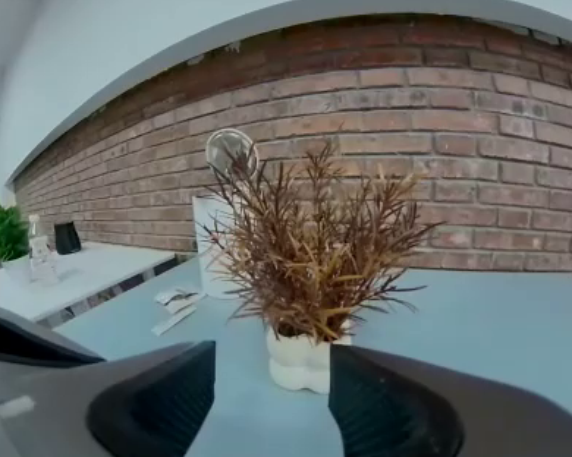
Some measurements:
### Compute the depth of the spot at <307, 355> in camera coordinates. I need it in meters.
Approximately 0.199 m.

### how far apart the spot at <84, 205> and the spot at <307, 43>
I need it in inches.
They're about 51.2 in apart.

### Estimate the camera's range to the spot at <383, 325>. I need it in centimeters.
32.4 cm.

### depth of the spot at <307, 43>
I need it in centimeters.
50.3 cm from the camera.

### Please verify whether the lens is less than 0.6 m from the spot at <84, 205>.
No

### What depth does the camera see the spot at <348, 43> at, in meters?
0.475 m.

